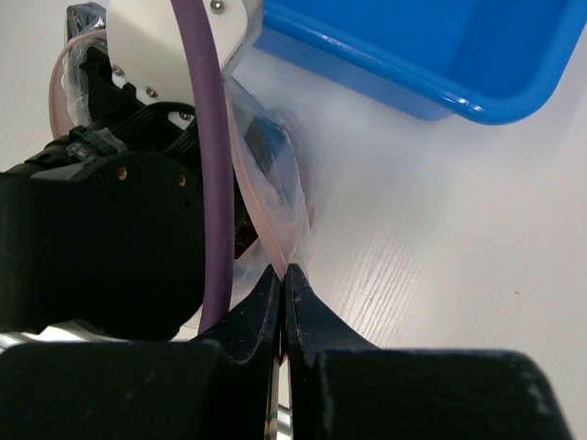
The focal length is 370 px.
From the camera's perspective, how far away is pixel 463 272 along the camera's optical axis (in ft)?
1.197

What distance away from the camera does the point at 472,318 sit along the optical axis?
0.363m

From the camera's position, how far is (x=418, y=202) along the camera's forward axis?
36.8 cm

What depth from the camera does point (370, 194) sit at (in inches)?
14.54

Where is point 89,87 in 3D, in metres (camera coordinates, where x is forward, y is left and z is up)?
(0.200, 0.111, 0.072)

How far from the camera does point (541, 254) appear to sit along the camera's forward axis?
1.194 ft

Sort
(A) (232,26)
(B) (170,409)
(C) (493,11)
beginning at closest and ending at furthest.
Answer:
(B) (170,409)
(A) (232,26)
(C) (493,11)

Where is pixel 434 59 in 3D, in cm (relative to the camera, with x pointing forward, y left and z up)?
(37.0, -14.0, 16.0)

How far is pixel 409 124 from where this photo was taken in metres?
0.371

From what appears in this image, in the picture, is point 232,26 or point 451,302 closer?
point 232,26

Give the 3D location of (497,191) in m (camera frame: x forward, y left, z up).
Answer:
(0.367, -0.202, 0.028)

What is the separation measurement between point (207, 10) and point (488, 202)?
0.321m

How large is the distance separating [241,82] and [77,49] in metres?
0.195

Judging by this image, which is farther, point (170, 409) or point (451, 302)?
point (451, 302)

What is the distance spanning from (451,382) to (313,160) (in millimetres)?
347

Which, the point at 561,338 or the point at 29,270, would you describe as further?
the point at 561,338

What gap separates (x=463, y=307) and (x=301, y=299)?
31.3 cm

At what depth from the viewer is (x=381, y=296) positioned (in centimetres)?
36.6

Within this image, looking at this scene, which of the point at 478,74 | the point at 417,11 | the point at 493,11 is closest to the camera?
the point at 478,74

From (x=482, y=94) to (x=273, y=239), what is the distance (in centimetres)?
19.9

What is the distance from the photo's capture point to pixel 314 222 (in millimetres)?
369

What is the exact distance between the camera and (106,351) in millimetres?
33

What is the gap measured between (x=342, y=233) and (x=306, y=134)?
10.5 cm
